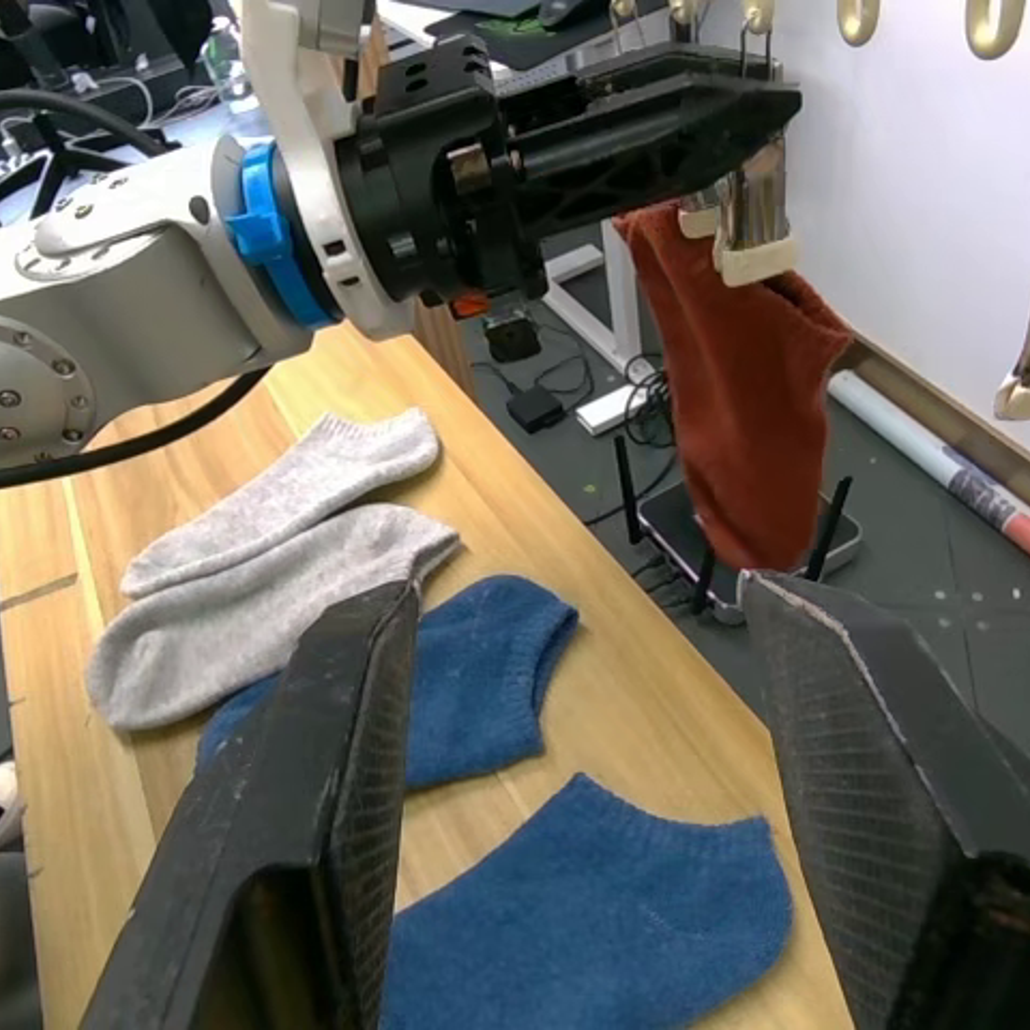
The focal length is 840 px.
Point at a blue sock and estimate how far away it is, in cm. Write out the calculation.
Location: (616, 917)
Edge pixels: (419, 902), (790, 902)
Size in the image = 790 − 419 = 371 px
Physical size ≈ 13.2 cm
Distance = focal length × physical size ÷ size in the image = 840 × 13.2 ÷ 371 = 29.9 cm
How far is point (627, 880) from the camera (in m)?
0.30
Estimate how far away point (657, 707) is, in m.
0.35
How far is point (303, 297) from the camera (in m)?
0.23
